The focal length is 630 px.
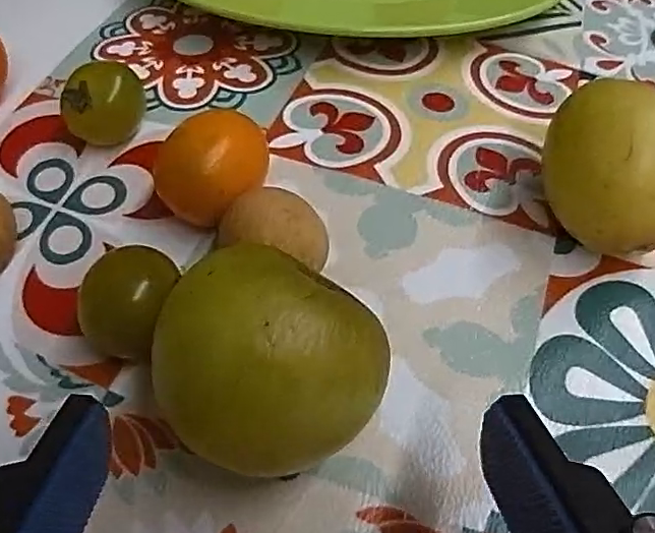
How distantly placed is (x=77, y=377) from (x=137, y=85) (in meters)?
0.095

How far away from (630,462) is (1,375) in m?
0.166

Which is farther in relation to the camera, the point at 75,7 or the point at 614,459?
the point at 75,7

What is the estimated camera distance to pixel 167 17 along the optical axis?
24.7 centimetres

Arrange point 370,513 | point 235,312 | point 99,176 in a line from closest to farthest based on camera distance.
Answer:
1. point 235,312
2. point 370,513
3. point 99,176

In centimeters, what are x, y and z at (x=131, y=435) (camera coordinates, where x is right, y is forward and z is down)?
(-4.7, 14.4, 4.2)

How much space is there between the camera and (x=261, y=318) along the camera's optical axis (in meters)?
0.114

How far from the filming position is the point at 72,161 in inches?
7.77

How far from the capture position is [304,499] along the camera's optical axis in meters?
0.137

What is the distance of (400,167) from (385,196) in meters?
0.013

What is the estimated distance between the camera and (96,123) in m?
0.185

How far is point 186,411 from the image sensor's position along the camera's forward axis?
0.382 ft

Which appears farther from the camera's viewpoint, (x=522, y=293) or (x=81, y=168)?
(x=81, y=168)

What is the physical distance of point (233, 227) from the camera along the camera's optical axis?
0.156 m

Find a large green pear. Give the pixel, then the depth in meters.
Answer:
(270,358), 0.112 meters

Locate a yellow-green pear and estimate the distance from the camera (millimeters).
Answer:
[620,165], 147 millimeters

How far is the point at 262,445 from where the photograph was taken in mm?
114

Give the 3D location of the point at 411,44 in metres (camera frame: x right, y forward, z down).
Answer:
(0.034, 0.234, -0.087)

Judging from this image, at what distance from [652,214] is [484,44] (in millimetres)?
118
